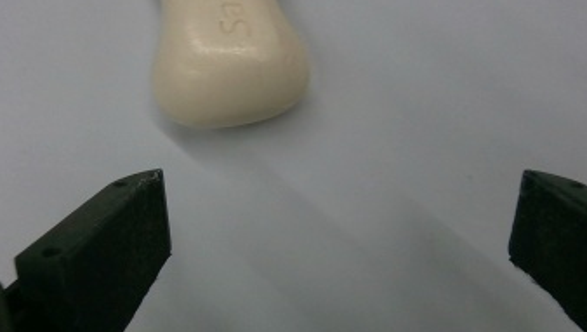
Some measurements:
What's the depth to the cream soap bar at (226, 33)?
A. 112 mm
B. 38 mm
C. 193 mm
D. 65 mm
A.
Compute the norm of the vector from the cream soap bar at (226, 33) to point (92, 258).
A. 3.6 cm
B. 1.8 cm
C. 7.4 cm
C.
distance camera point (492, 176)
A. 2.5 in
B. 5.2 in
B.
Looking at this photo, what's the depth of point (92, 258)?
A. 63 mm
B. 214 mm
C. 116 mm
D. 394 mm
A.
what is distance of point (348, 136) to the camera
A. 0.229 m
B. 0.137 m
B.
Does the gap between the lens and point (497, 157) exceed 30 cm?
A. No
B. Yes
A.
